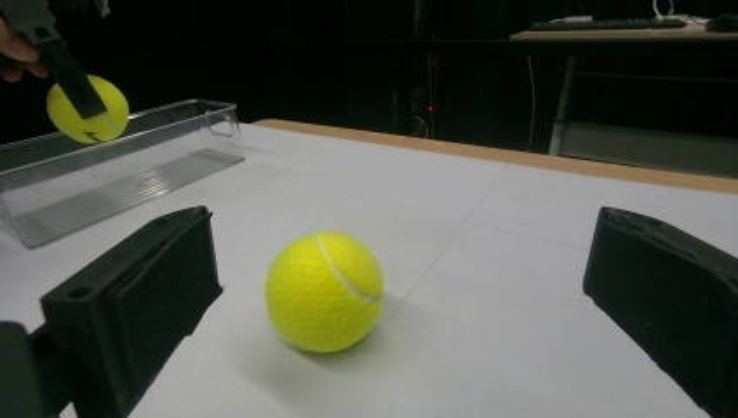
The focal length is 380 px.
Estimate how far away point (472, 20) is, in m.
1.402
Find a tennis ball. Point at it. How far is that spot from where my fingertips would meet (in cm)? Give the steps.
Where the fingertips would meet: pixel (398, 231), depth ~ 11.2 cm
Tennis ball: pixel (324, 289), depth ~ 18.4 cm
Forward = object depth - fingertip depth = 18.4 - 11.2 = 7.2 cm
Right of the fingertips ~ -3.0 cm
Down from the fingertips ~ 3.3 cm
Straight-line distance = sqrt(forward**2 + right**2 + down**2) = sqrt(7.2**2 + (-3.0)**2 + 3.3**2) = 8.5 cm
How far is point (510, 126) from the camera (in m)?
1.582
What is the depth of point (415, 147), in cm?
54.1
